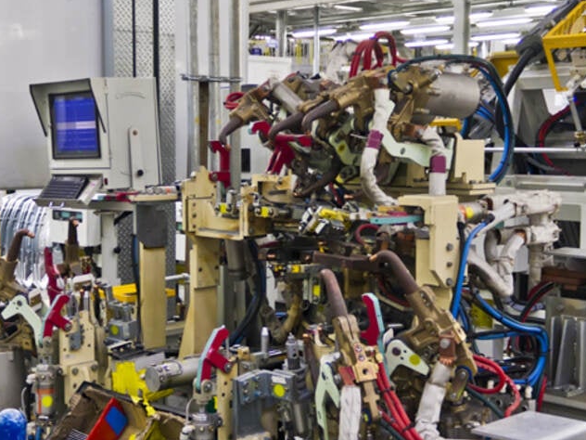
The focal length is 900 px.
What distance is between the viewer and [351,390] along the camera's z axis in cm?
232

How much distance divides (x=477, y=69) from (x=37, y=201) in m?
2.17

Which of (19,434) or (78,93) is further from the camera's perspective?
(78,93)

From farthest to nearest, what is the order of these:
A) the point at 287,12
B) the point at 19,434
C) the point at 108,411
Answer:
1. the point at 287,12
2. the point at 108,411
3. the point at 19,434

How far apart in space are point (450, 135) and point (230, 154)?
40.2 inches

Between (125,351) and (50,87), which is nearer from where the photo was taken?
(125,351)

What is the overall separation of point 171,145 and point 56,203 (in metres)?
1.09

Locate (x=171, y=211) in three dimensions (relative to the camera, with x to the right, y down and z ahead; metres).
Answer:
(-0.62, -0.05, 4.57)

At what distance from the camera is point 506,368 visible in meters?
3.54

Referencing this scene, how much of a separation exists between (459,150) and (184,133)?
7.95ft

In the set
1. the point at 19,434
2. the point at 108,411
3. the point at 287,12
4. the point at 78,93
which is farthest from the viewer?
the point at 287,12

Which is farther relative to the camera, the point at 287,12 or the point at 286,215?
the point at 287,12

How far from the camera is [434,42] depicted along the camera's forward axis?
16915 mm

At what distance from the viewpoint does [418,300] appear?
2683mm

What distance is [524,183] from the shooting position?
550 cm

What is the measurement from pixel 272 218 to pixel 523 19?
11.4 metres

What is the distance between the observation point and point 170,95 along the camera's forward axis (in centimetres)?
526

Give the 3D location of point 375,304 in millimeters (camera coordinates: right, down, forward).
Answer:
(237, 243, 2654)

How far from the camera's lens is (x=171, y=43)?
5.30 metres

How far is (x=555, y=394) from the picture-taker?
3.40 metres

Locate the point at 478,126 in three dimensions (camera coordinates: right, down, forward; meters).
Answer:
(1.16, -0.58, 5.73)

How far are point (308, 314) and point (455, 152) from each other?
861 millimetres

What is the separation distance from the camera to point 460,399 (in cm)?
276
